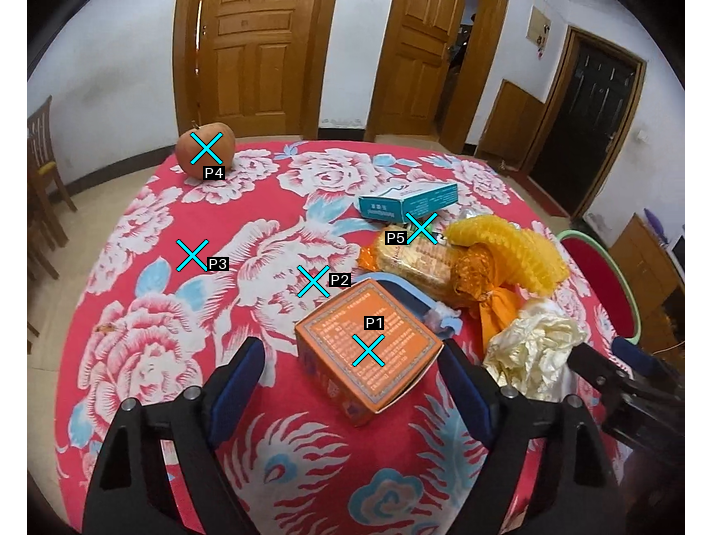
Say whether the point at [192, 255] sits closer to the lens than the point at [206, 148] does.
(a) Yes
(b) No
a
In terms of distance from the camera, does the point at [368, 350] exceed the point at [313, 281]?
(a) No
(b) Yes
a
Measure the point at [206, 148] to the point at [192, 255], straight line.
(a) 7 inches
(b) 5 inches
b
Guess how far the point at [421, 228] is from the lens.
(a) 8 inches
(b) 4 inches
a
